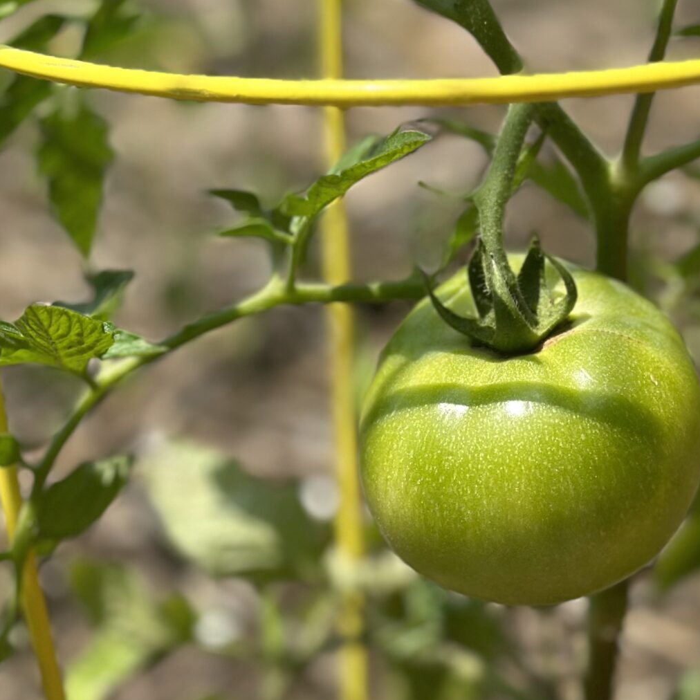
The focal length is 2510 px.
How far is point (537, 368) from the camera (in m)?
0.470
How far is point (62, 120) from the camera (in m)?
0.557
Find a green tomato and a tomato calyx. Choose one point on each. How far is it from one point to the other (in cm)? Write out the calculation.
Green tomato: at (534, 449), depth ~ 46.1 cm
Tomato calyx: at (512, 301), depth ~ 47.1 cm
Gap across the image ~ 2.8 cm
Depth gap = 47.1 - 46.1 = 1.0 cm
Distance = sqrt(gap across the image**2 + depth gap**2) = sqrt(2.8**2 + 1.0**2) = 3.0 cm
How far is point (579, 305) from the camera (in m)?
0.489
